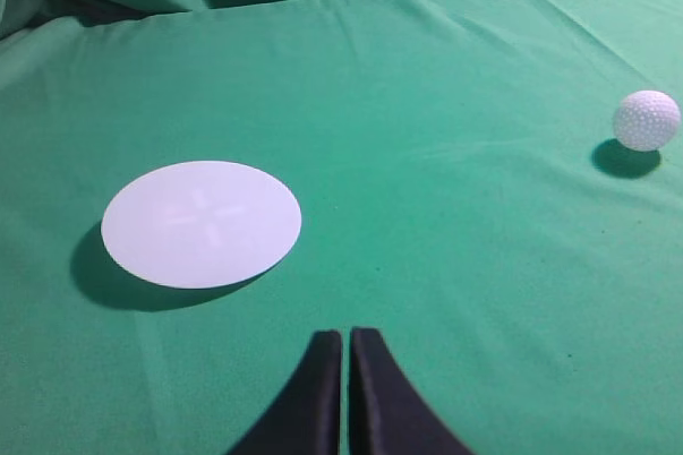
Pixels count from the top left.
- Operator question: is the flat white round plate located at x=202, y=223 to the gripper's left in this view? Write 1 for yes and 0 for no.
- 1
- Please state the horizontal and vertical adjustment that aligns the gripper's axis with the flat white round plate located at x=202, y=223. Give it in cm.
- Left by 8.5 centimeters; down by 4.6 centimeters
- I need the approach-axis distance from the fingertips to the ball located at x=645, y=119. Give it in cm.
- Roughly 25.6 centimeters
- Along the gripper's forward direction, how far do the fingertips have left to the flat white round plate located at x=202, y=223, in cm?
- Roughly 21.3 centimeters
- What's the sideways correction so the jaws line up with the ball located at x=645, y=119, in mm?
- Right by 190 millimeters
